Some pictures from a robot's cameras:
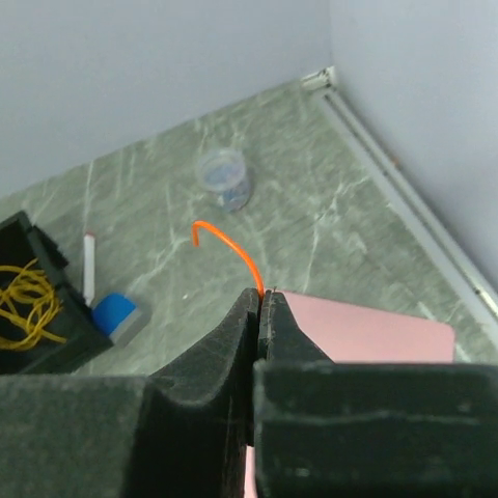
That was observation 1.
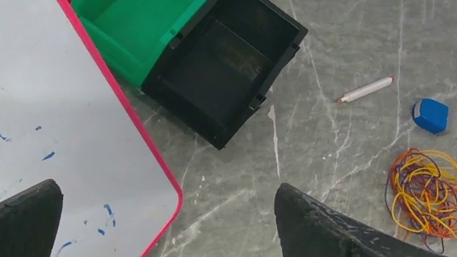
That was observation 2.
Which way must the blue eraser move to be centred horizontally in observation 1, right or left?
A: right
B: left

A

